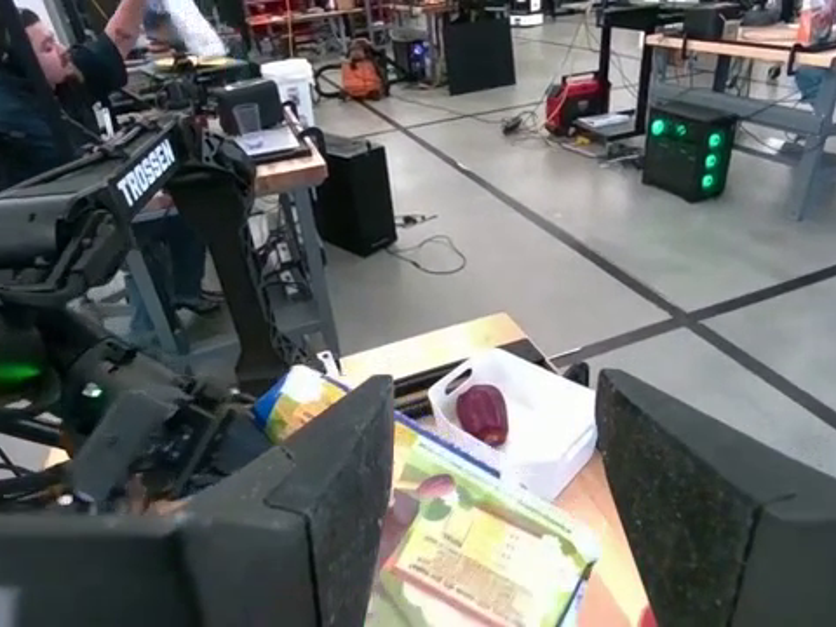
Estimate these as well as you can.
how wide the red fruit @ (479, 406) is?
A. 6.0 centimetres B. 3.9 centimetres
A.
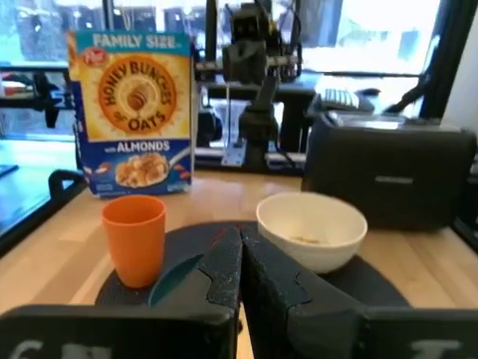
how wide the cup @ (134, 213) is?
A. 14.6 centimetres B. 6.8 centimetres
B.
